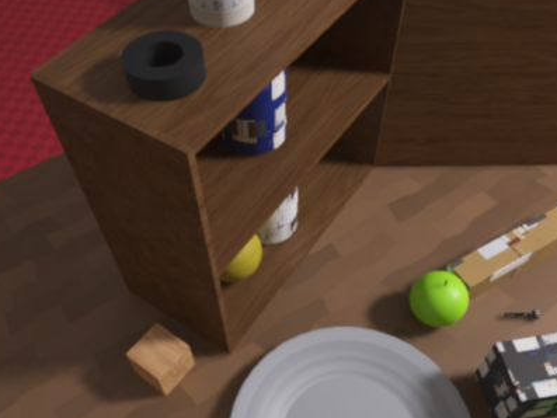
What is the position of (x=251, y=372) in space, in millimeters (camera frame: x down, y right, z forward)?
(178, -29, 572)

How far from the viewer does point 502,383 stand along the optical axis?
525 mm

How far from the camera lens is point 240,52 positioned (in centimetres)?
44.6

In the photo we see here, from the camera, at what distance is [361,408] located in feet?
1.84

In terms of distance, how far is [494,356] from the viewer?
53.7cm

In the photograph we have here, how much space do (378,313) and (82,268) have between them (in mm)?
380

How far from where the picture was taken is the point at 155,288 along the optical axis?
1.976 ft

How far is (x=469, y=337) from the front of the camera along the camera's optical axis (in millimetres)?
619

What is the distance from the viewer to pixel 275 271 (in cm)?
67.6

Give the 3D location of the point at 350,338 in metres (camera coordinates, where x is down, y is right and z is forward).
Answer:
(0.148, 0.082, 0.601)

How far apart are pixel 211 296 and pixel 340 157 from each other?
36.0 cm

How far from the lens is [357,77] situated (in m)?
0.67
